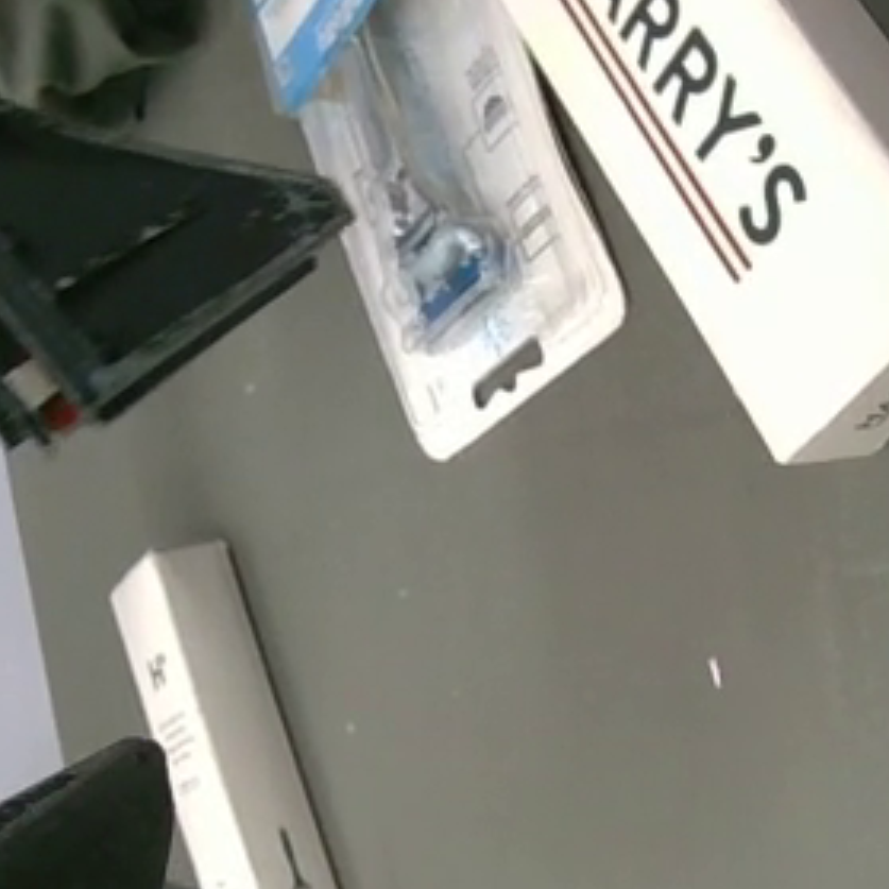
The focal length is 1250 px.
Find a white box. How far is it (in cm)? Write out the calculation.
Position in the image: (845, 256)
Edges: (616, 186), (861, 8)
Span in the image = √((861 − 616)² + (186 − 8)²) = 303 px
Physical span ≈ 6.0 cm
Depth = focal length × physical span ÷ span in the image = 1250 × 6.0 ÷ 303 = 24.8 cm
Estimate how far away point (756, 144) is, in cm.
24.2
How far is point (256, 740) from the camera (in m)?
0.502
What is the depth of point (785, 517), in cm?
29.7
